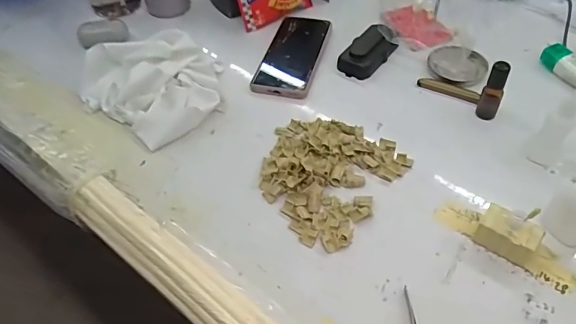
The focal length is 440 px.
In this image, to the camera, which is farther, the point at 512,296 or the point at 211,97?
the point at 211,97

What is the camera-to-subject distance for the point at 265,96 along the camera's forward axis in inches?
22.41

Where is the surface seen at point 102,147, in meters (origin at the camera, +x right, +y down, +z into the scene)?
(-0.210, -0.017, 0.530)

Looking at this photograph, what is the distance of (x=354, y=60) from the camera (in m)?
0.589

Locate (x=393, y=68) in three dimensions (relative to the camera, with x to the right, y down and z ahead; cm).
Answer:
(14.5, -12.8, 59.3)

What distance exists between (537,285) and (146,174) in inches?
16.34

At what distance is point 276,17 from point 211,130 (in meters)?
0.235

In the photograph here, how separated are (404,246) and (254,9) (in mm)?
420

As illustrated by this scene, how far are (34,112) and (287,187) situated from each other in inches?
13.40

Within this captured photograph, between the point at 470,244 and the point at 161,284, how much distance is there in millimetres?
296

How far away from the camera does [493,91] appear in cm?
50.4

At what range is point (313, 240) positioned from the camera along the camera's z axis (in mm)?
429

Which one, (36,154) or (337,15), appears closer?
(36,154)

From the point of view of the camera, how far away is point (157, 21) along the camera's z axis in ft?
2.336

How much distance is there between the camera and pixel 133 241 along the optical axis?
0.444m

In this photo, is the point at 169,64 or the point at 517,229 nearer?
the point at 517,229

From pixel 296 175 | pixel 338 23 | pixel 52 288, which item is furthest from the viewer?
pixel 52 288

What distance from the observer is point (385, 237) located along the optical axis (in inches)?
16.73

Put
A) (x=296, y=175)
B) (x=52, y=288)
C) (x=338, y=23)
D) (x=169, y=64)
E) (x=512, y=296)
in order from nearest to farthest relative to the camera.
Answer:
1. (x=512, y=296)
2. (x=296, y=175)
3. (x=169, y=64)
4. (x=338, y=23)
5. (x=52, y=288)

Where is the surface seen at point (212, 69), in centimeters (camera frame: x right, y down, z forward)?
(-9.8, -12.2, 59.7)

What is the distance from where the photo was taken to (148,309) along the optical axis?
1187 mm

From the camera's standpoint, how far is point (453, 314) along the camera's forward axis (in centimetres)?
36.9

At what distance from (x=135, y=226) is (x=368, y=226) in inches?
9.14
